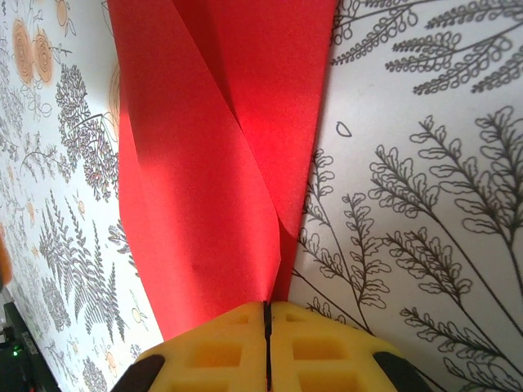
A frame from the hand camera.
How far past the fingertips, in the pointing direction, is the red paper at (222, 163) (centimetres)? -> 1.9 cm along the approach axis.
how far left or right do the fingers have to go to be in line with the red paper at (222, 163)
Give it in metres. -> 0.013 m to the left to line up with the red paper at (222, 163).
